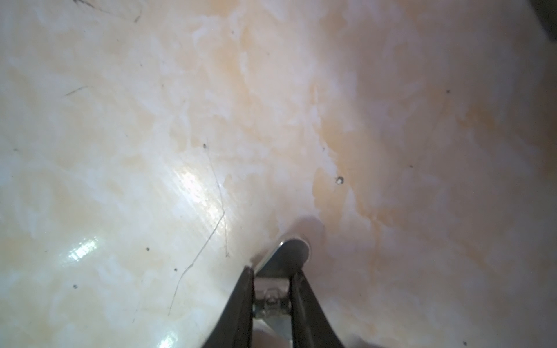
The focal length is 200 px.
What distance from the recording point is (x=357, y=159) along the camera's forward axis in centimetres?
9.1

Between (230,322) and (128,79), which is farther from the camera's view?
(128,79)

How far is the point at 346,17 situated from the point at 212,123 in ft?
0.244

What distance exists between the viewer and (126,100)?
0.095m

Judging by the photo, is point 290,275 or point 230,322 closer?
point 230,322

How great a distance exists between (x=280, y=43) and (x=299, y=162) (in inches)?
2.02

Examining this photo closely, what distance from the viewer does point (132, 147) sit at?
0.319ft

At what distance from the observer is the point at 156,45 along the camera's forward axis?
0.091 meters

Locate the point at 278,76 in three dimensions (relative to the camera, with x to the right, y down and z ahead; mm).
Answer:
(3, -38, 89)

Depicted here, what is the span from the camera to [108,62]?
9.4 centimetres

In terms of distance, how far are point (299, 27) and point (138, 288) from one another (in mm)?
147

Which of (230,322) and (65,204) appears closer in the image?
(230,322)

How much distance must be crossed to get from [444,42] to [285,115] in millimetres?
73

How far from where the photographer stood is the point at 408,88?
86 mm

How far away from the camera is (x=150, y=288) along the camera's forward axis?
10.4cm

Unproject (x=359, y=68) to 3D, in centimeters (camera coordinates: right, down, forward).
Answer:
(3.9, -4.0, 8.7)

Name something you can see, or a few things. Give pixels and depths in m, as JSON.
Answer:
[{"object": "silver wing nut", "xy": [289, 256], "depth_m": 0.094}]

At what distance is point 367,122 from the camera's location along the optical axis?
0.089 meters
